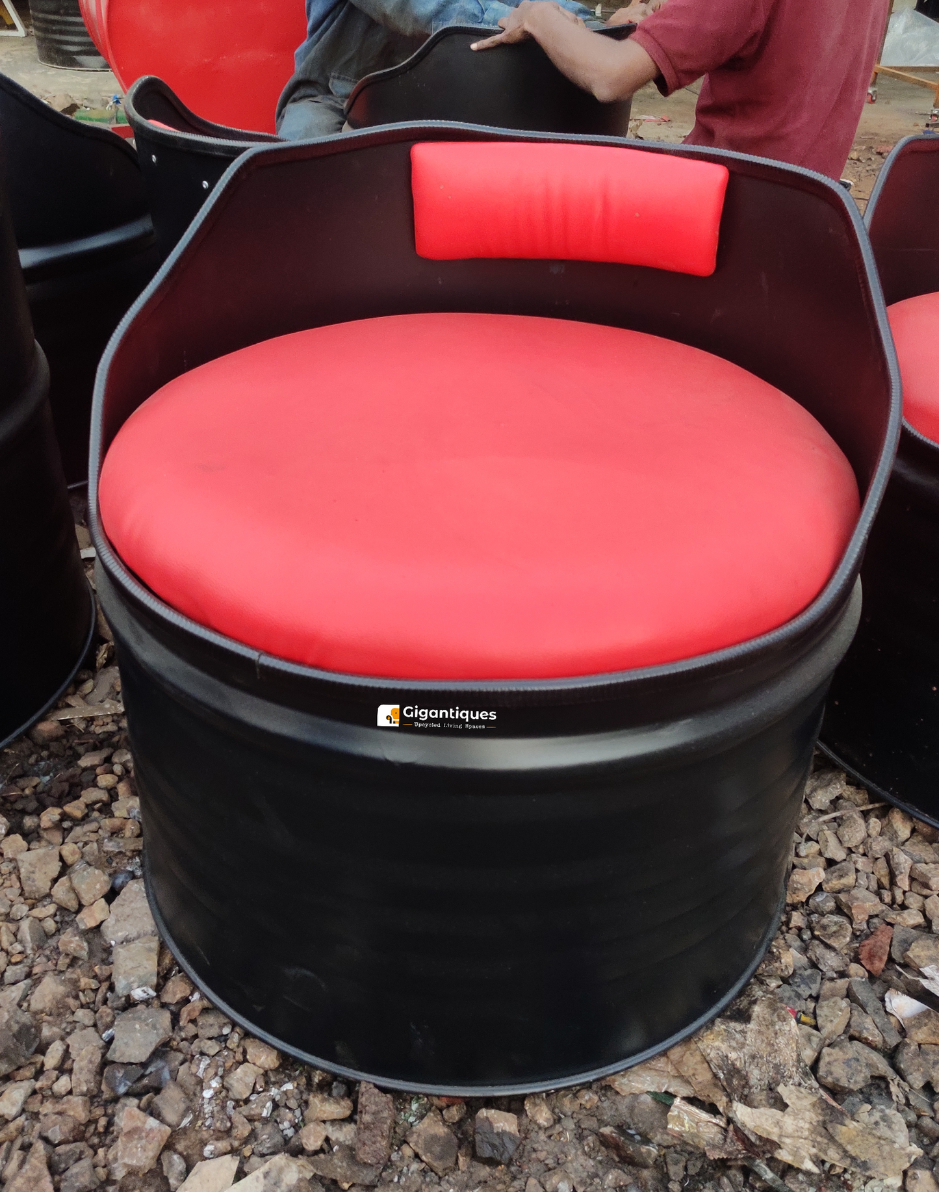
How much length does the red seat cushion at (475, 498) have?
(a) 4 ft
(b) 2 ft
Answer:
(b)
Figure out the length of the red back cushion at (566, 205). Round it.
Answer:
1 ft
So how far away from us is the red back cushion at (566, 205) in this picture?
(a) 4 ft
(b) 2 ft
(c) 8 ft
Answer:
(a)
